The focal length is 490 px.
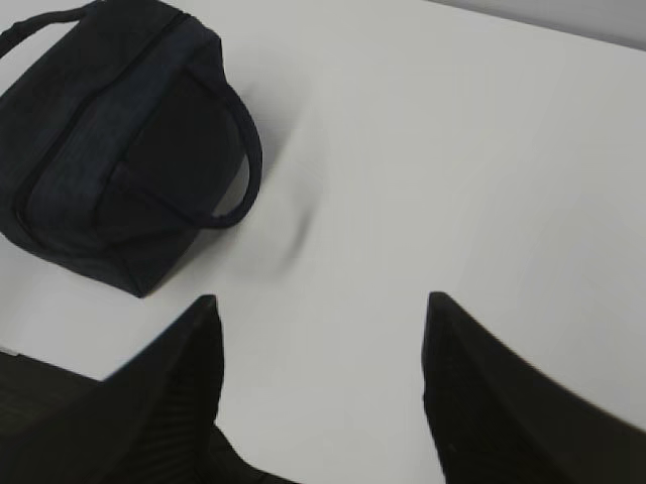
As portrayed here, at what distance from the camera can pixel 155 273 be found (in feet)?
1.590

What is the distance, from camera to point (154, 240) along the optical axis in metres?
0.451

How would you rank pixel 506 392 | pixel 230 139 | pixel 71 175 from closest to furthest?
pixel 506 392
pixel 71 175
pixel 230 139

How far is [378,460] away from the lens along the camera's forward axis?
439mm

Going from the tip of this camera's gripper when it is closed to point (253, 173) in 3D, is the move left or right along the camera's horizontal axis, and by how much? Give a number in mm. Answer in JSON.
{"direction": "left", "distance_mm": 60}

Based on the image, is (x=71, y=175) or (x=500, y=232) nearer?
(x=71, y=175)

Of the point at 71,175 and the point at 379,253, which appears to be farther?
the point at 379,253

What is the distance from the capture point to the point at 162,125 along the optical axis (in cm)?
39.7

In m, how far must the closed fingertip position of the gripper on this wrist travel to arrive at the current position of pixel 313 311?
0.373

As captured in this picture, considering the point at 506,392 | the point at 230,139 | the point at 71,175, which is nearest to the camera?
the point at 506,392

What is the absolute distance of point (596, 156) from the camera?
56.0cm

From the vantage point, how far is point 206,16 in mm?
642

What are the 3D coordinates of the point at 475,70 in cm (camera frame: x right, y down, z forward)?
(18.4, -18.9, 61.0)

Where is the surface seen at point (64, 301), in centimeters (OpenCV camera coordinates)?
(-25.7, 7.7, 49.0)

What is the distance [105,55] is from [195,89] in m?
0.073

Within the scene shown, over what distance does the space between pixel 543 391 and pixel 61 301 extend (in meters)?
0.508

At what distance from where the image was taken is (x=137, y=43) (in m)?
0.407

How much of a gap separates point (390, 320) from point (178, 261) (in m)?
0.222

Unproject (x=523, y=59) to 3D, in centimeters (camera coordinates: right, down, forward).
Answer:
(24.5, -20.4, 61.8)

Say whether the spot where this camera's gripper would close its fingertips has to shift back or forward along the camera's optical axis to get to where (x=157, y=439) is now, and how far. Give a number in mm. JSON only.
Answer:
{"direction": "back", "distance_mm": 44}

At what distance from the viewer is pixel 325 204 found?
1.752 ft

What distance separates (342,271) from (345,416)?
0.450 feet

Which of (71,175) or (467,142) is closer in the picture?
(71,175)

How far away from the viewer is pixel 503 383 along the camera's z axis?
81mm

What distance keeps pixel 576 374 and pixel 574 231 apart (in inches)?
5.79

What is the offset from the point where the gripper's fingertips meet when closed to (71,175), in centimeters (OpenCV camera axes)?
(-18.3, -6.0, 24.0)

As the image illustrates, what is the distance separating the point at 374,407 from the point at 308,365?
0.072 m
